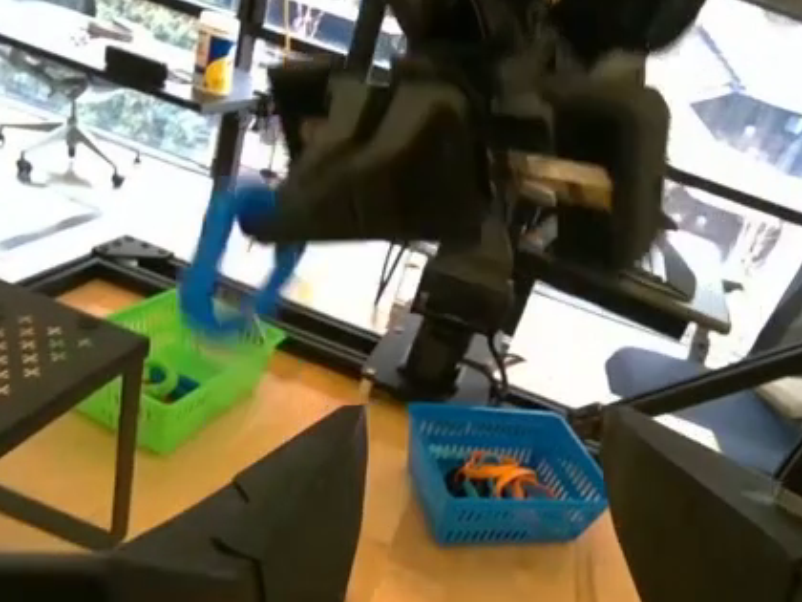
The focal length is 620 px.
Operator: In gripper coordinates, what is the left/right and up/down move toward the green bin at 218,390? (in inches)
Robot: left 6.8, down 6.2
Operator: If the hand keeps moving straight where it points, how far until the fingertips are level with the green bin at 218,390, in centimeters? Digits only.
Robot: 34.1
